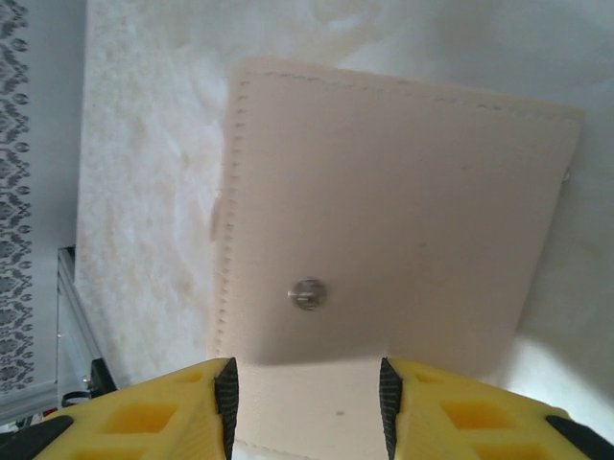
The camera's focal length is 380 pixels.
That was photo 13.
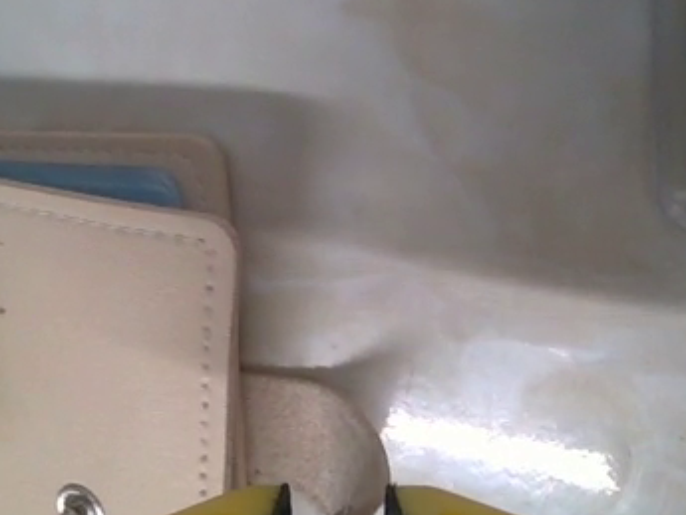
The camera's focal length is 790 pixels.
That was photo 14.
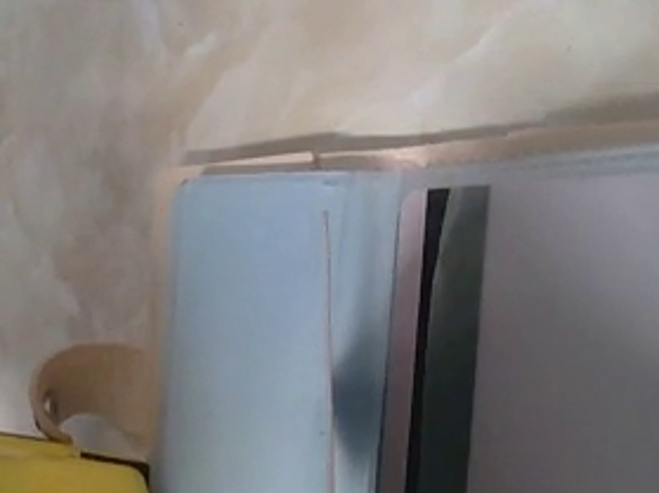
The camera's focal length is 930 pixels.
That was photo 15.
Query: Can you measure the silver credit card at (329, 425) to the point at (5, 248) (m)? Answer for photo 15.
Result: 0.192
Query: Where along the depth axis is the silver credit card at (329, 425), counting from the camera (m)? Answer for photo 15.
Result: 0.146
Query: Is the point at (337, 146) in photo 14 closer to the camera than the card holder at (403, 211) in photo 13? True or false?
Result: false
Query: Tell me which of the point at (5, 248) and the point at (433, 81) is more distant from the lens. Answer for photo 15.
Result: point at (5, 248)
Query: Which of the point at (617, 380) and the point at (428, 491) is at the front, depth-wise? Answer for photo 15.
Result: point at (617, 380)
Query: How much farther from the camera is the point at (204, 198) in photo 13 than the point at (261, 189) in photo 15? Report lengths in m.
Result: 0.051
